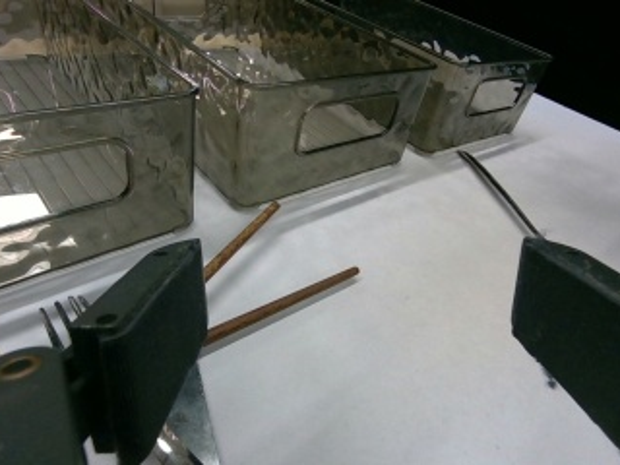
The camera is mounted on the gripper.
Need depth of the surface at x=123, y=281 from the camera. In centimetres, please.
7.8
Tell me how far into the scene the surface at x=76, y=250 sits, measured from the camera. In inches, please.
7.5
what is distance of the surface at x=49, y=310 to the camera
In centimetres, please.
17.7
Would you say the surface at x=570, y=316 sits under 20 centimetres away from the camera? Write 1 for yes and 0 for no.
1
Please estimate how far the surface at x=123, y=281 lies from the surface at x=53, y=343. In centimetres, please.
11.3
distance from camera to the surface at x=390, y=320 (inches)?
8.0
